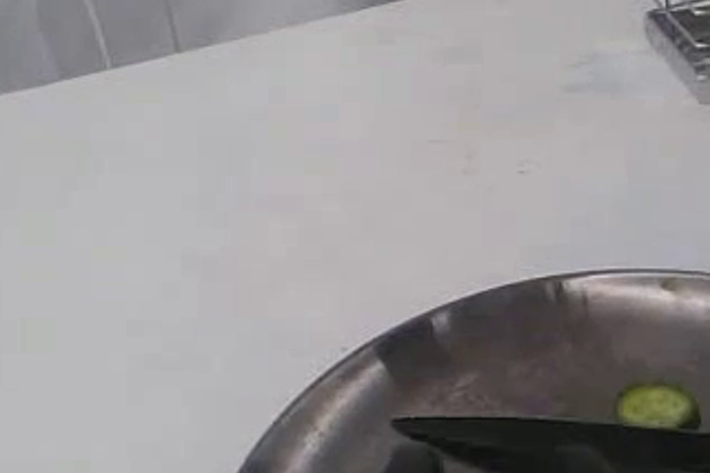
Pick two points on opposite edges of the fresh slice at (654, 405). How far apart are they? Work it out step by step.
Physical span ≈ 2.6 cm
Endpoints: (617, 405), (697, 405)
Span in pixels = 697 - 617 = 80 px
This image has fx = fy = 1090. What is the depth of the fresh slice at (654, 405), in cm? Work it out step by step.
Distance = focal length · physical span / span in pixels = 1090 · 2.6 / 80 = 35.4 cm
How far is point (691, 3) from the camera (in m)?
0.714
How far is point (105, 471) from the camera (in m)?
0.372
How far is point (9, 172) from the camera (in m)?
0.600
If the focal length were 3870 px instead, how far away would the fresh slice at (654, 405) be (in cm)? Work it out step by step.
Distance = focal length · physical span / span in pixels = 3870 · 2.6 / 80 = 125.8 cm
